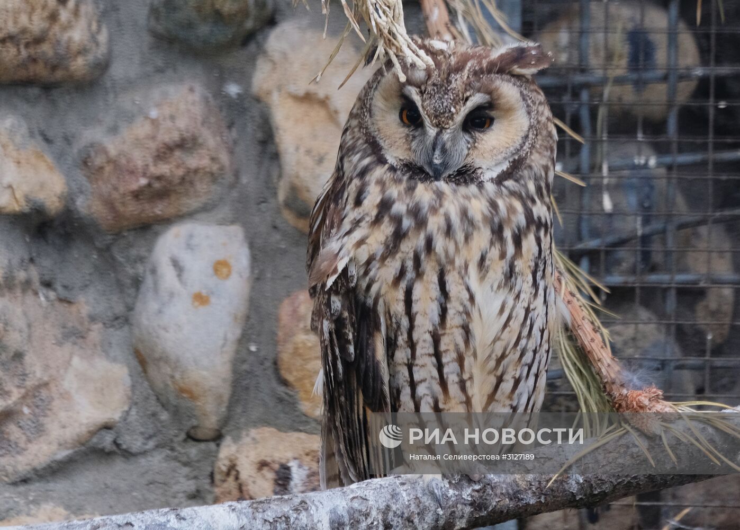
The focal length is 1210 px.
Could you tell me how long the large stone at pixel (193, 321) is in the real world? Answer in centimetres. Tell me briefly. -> Somewhere around 14.0 cm.
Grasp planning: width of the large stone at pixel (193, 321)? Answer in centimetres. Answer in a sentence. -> It measures about 7.4 cm.
